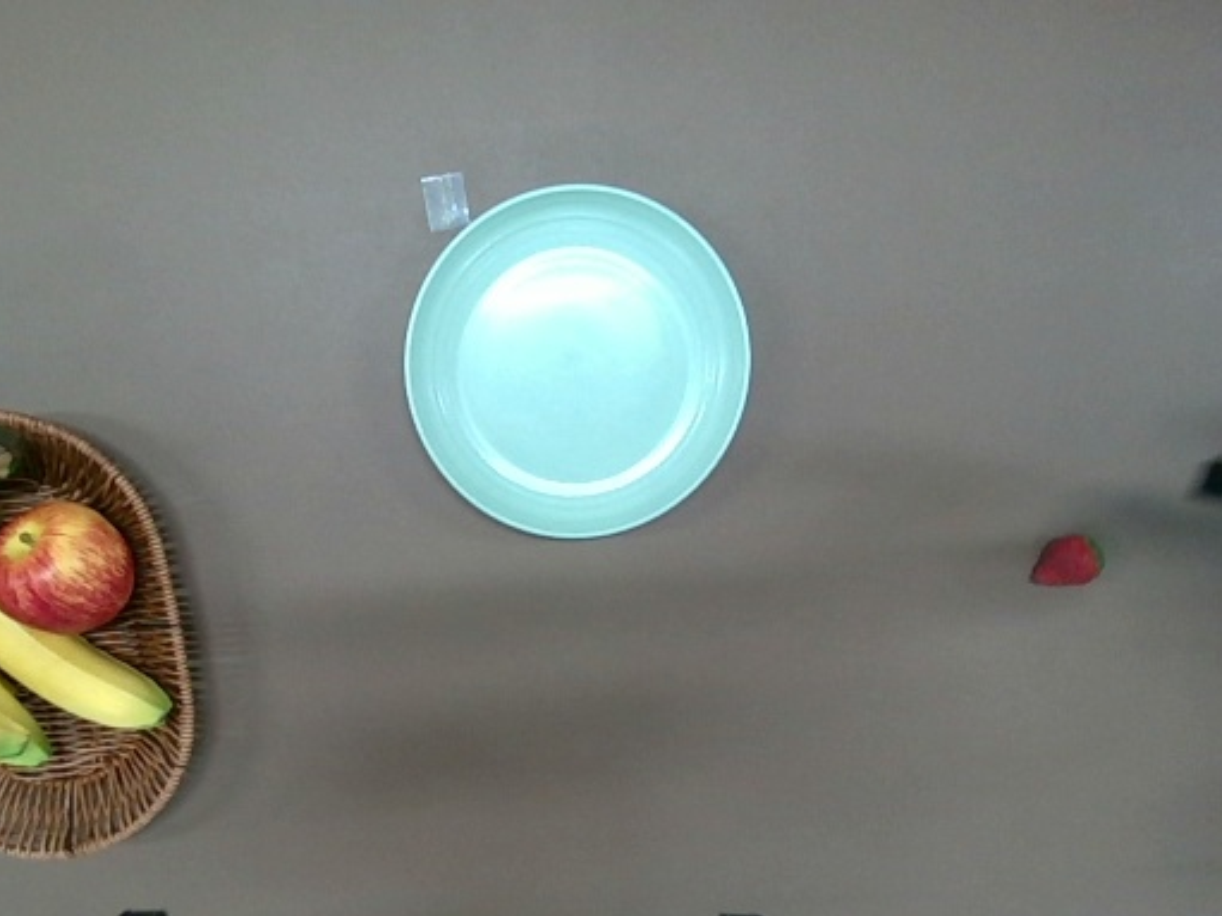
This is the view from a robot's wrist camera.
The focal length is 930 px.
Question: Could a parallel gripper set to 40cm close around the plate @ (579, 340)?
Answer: Yes

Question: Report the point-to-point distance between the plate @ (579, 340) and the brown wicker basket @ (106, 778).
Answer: Approx. 40.4cm

